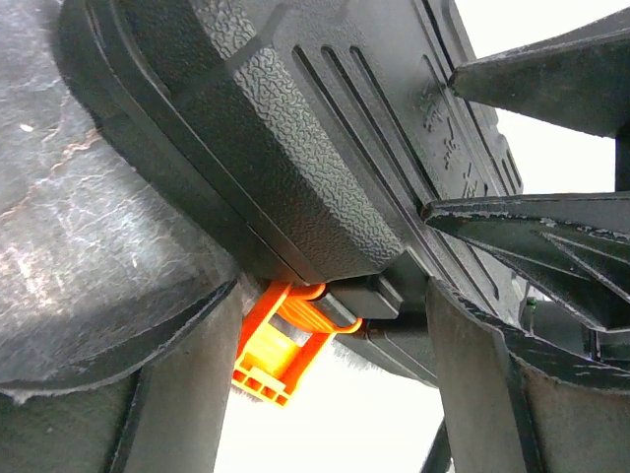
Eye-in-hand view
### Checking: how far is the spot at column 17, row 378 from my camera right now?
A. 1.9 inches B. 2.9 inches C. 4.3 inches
C

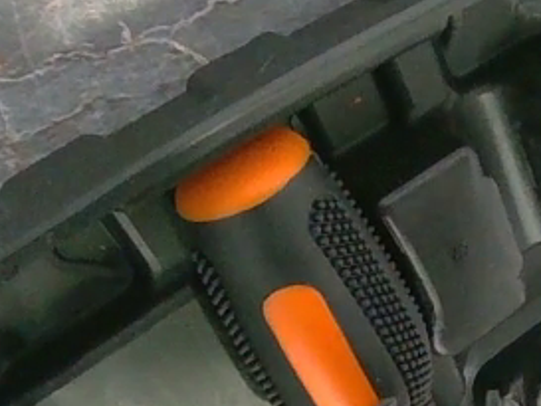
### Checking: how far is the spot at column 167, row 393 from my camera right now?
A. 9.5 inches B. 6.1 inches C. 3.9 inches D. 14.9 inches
B

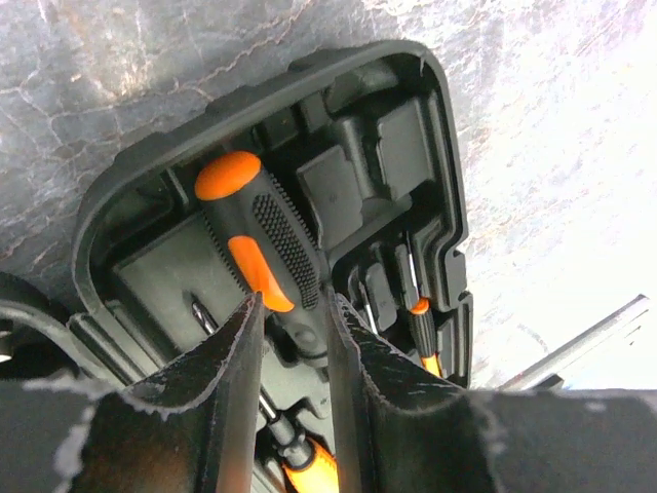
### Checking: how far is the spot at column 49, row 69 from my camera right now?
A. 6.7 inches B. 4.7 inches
B

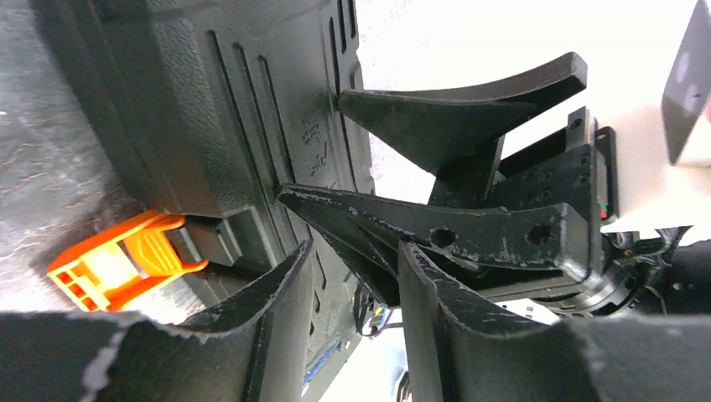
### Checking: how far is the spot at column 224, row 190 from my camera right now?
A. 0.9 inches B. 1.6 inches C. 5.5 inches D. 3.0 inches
C

